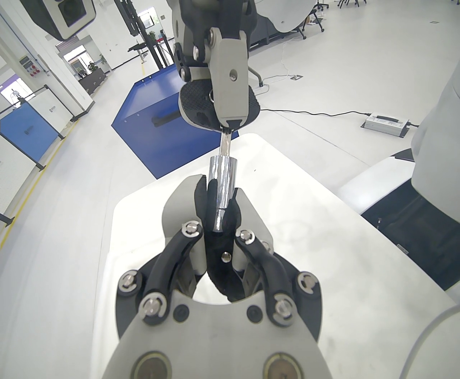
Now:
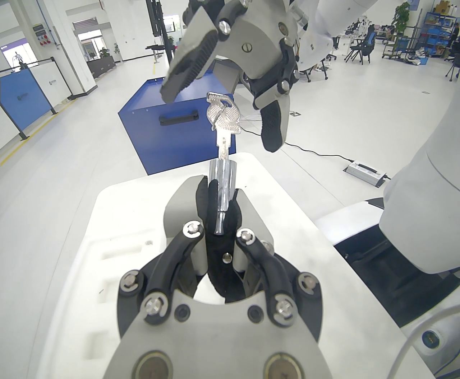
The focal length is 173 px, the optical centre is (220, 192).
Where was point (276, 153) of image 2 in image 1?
[284, 125]
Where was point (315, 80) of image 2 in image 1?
[311, 35]
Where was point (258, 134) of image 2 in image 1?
[261, 109]
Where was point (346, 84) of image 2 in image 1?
[346, 31]
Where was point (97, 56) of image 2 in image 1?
[87, 72]
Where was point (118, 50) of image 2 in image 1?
[104, 60]
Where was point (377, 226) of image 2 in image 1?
[409, 181]
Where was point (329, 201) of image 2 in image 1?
[351, 164]
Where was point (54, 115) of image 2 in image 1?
[62, 140]
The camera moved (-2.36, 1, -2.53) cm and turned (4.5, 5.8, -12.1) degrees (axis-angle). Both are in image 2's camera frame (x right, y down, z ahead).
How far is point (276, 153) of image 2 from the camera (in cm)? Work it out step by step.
Same point in image 1: (284, 125)
Lens distortion: small
Corrected for the turn = (284, 125) rotated by (-4.5, -5.8, 12.1) degrees = (274, 154)
Disparity in x = 274 - 276 = -2 px, too small to triangulate
Depth by eye ~ 177.8 cm
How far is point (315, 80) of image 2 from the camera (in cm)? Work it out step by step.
Same point in image 1: (311, 35)
Lens distortion: too large to triangulate
Depth by eye ~ 354.2 cm
